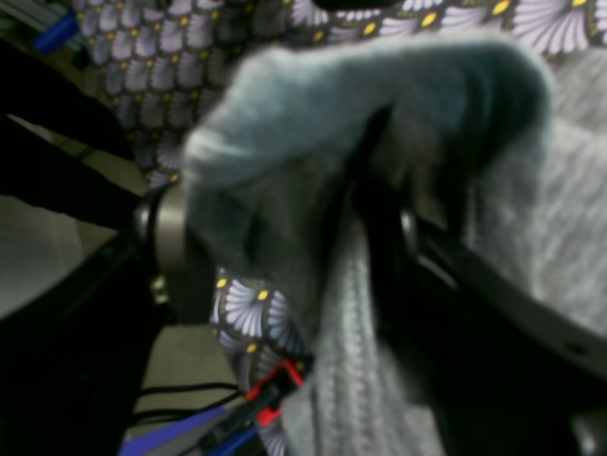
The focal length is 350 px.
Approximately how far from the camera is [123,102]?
0.247 meters

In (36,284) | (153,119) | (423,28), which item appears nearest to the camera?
(423,28)

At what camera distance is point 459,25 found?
15.0cm

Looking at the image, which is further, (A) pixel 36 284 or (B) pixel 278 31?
(A) pixel 36 284

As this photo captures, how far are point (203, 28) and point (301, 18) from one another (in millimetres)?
72

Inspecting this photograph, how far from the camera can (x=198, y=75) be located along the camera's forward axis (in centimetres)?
21.8

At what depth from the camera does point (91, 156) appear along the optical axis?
4.584 feet

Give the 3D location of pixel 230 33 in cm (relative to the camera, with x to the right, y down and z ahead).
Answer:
(-4.5, -11.9, 21.0)

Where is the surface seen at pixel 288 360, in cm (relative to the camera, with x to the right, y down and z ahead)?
(-0.7, 6.0, 15.7)

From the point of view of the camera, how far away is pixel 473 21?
0.485ft

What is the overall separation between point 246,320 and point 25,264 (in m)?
1.438

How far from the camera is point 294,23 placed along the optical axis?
0.622 feet

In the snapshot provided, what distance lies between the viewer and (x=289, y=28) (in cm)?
19.1

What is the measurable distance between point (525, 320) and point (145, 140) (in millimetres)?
235

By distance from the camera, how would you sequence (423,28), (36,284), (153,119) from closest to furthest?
(423,28)
(153,119)
(36,284)

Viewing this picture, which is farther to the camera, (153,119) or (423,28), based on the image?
(153,119)

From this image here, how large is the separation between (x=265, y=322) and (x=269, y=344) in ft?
0.035

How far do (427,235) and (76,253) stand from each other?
1.634 metres

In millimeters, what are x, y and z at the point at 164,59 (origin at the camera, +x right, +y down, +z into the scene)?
(-96, -116, 235)

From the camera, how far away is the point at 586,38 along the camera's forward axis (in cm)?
13.0

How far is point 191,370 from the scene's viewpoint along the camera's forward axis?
1.023 m
